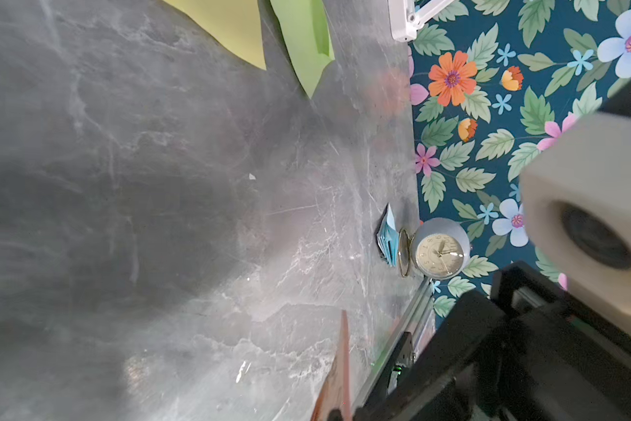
The physical width of the small round clock comes out to 90 millimetres.
Seen from the camera, the small round clock lies at a depth of 495 millimetres.
